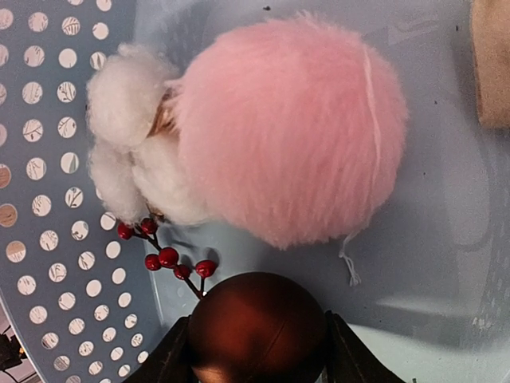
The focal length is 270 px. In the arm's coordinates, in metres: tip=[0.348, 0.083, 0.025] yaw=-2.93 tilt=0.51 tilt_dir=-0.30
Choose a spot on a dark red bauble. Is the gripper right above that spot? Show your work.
Dark red bauble: pixel (257, 327)
Spot straight below the gripper: (277, 305)
Error right in the image ≈ 0.008 m (measured parallel to the ground, though from here the point appears left of the landing spot)
Error up in the image ≈ 0.020 m (measured parallel to the ground, though from here the point appears below the landing spot)
Image right, in the arm's axes = (cos(yaw), sin(yaw)) = (cos(-2.93), sin(-2.93)) = (-0.978, -0.210)
Image up, in the arm's axes = (-sin(yaw), cos(yaw)) = (0.210, -0.978)
Move = error right × image right + error up × image up = 0.008 × (-0.978, -0.210) + 0.020 × (0.210, -0.978) = (-0.004, -0.021) m
Target = tip + move = (0.348, 0.083) + (-0.004, -0.021) = (0.344, 0.062) m
Length of the move = √((-0.004)² + (-0.021)²) = 0.021 m
Lined up (within 0.02 m)? 0.021 ≥ 0.02, so no
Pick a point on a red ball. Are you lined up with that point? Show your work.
Red ball: pixel (169, 255)
Spot straight below the gripper: (277, 305)
Error right in the image ≈ -0.041 m
Error up in the image ≈ 0.023 m
Image right, in the arm's axes = (cos(yaw), sin(yaw)) = (cos(-2.93), sin(-2.93)) = (-0.978, -0.210)
Image up, in the arm's axes = (-sin(yaw), cos(yaw)) = (0.210, -0.978)
Move = error right × image right + error up × image up = -0.041 × (-0.978, -0.210) + 0.023 × (0.210, -0.978) = (0.045, -0.014) m
Target = tip + move = (0.348, 0.083) + (0.045, -0.014) = (0.393, 0.069) m
Length of the move = √(0.045² + (-0.014)²) = 0.047 m
Lined up (within 0.02 m)? 0.047 ≥ 0.02, so no
